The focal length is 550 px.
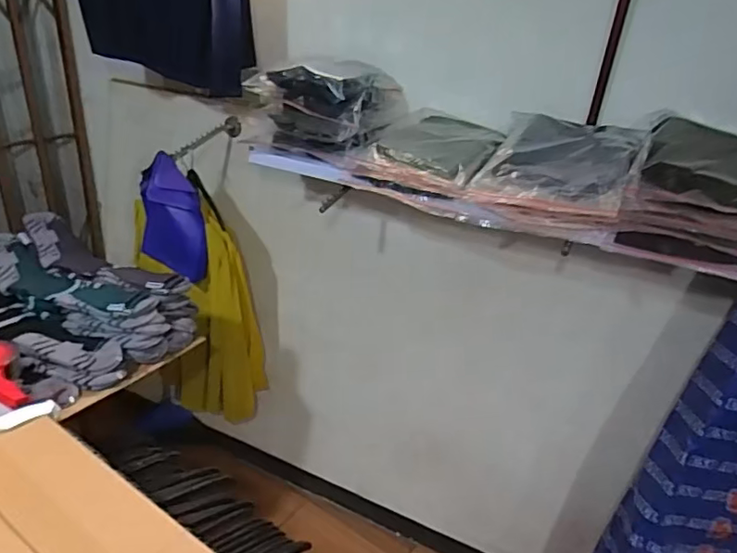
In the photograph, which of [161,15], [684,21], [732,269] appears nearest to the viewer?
[732,269]

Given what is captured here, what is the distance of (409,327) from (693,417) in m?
0.83

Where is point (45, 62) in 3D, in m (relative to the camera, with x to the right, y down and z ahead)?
(-1.121, -0.744, 1.943)

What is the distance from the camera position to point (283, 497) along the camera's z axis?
1.87 m

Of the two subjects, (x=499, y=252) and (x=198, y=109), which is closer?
(x=499, y=252)

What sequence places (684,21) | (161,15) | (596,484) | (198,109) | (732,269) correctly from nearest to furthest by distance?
(732,269)
(684,21)
(161,15)
(596,484)
(198,109)

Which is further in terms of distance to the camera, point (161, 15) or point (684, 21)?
point (161, 15)

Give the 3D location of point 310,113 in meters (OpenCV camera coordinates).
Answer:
(-0.137, -0.383, 1.299)

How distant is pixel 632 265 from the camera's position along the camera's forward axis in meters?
1.34

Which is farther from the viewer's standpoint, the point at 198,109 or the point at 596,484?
the point at 198,109

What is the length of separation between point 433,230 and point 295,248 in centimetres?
46.2

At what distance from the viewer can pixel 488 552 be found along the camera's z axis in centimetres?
164.1

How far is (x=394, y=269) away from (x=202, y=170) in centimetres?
72.3

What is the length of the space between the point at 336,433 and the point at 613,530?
0.89m

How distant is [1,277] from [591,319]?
143.3 cm

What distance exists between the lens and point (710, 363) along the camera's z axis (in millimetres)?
1100

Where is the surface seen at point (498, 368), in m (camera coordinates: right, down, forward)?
(0.387, 0.274, 1.632)

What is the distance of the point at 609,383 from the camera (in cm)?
144.1

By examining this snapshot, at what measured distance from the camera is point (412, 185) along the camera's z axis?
3.973ft

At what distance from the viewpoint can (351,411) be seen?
71.70 inches

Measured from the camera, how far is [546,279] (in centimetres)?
146.6

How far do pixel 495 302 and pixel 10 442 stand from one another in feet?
3.88

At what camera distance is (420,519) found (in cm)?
173.7
